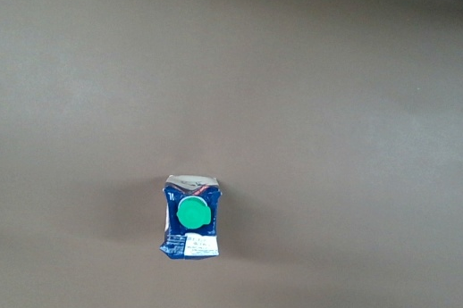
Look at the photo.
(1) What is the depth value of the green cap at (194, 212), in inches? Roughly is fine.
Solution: 14 in
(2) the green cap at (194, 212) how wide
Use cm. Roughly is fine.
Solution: 3 cm
